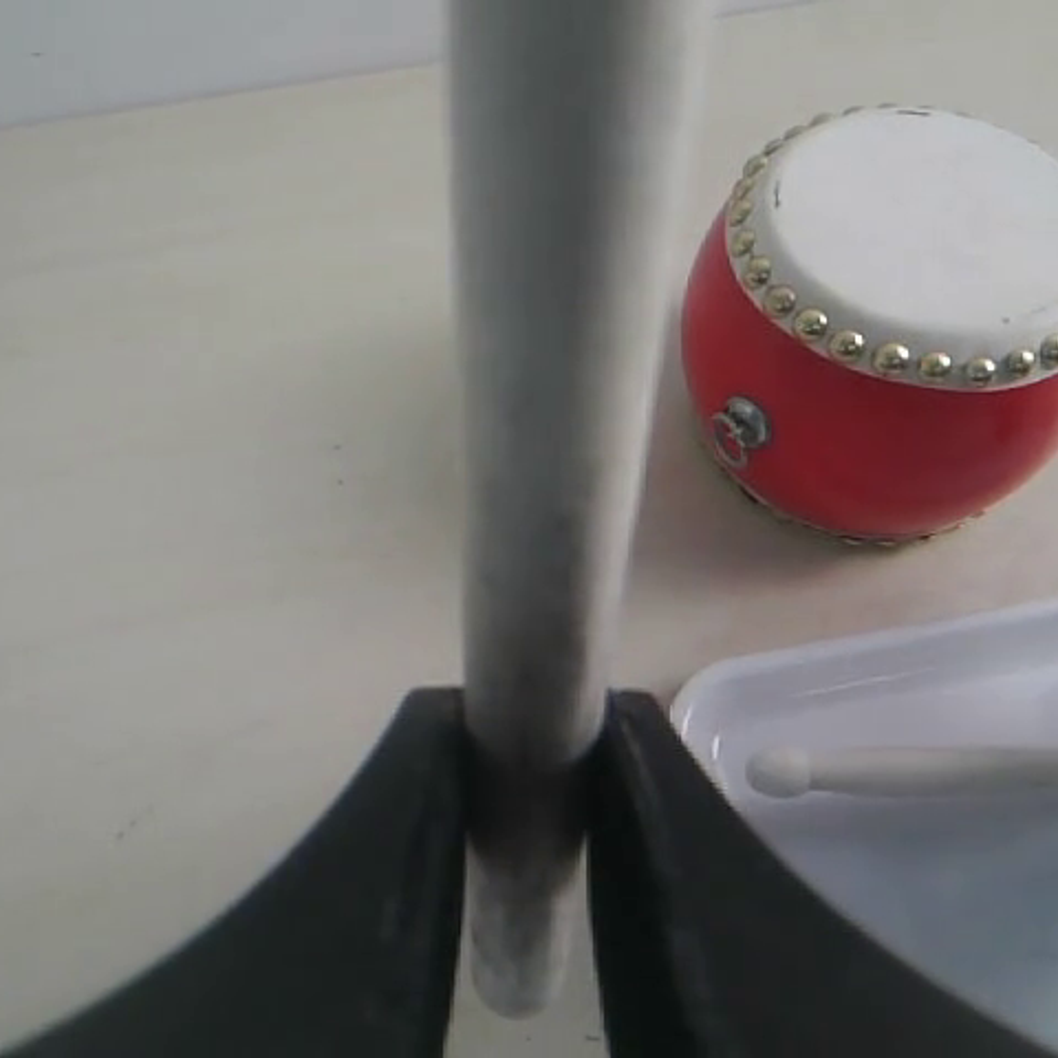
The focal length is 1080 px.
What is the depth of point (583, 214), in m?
0.062
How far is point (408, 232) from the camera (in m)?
0.509
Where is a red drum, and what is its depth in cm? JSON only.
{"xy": [909, 285], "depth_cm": 33.5}
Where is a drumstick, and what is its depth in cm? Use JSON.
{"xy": [781, 770], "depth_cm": 35.1}
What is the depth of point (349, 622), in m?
0.385
